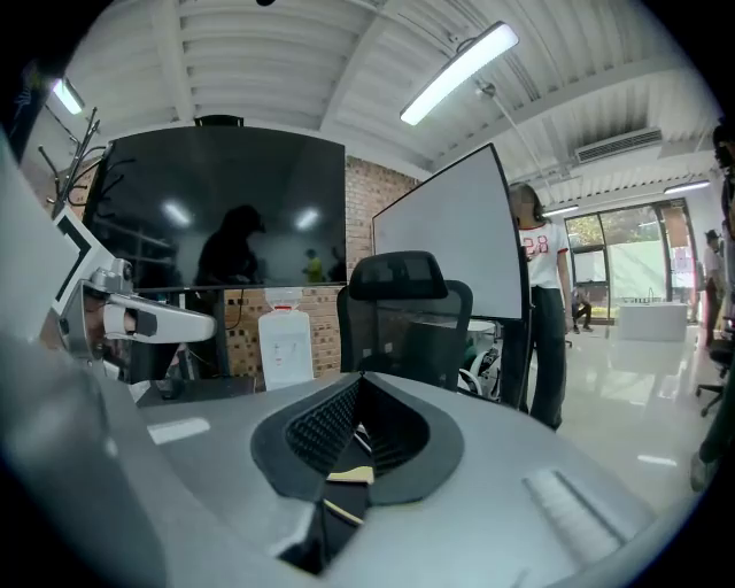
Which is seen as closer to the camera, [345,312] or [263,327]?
[345,312]

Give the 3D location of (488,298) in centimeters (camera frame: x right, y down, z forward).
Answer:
(56.1, 4.2, 68.7)

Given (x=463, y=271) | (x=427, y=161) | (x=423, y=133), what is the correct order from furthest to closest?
(x=427, y=161), (x=423, y=133), (x=463, y=271)

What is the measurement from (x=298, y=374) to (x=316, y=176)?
1.04 meters

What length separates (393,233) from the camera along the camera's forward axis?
4.230ft

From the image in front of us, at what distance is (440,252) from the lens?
3.019 ft

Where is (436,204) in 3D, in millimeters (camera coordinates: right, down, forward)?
(421, -490, 912)

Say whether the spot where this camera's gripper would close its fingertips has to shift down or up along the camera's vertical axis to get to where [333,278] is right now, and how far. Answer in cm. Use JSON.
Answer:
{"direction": "up", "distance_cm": 9.4}

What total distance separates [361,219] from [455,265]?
1.01 meters

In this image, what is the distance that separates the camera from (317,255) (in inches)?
25.21

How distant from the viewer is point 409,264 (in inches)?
22.24

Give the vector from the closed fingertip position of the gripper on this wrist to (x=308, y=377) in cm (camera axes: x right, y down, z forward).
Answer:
(-33.2, 47.9, 84.0)

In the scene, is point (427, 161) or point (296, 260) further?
point (427, 161)

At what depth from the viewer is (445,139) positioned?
159.9 cm

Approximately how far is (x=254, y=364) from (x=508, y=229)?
1737mm

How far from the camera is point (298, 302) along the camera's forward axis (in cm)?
103.2

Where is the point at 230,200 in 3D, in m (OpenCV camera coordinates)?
(-0.467, -0.307, 0.472)

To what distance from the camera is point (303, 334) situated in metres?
0.95

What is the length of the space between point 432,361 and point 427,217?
83.2 cm

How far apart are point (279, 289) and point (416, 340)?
795mm

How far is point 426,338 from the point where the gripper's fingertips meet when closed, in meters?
0.49

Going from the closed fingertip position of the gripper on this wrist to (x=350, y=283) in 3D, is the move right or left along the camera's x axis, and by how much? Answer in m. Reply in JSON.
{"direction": "left", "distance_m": 0.045}

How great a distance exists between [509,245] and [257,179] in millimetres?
1028

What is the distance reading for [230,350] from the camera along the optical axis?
40.85 inches

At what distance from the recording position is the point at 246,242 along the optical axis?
512 mm

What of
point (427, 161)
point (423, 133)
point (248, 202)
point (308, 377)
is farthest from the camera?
point (427, 161)

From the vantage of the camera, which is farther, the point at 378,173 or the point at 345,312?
the point at 378,173
